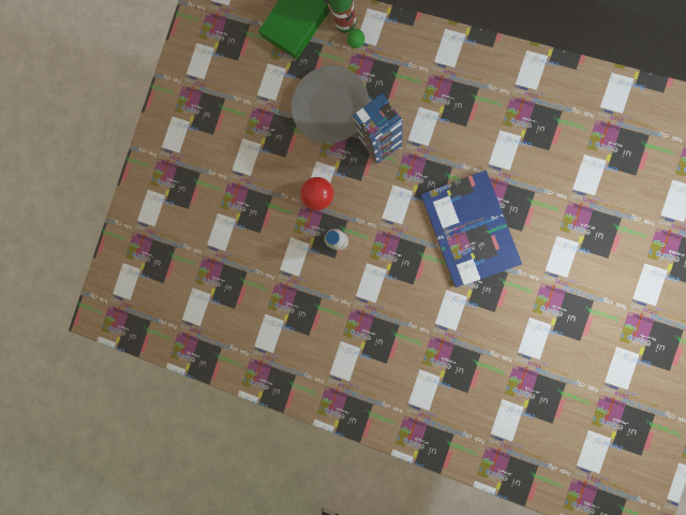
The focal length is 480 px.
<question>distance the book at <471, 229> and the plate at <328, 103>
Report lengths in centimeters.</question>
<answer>Best guess: 45.5 cm.</answer>
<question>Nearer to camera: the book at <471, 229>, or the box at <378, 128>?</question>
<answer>Going with the box.</answer>
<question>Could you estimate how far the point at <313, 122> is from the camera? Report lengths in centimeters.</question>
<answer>Around 116.8 cm.</answer>
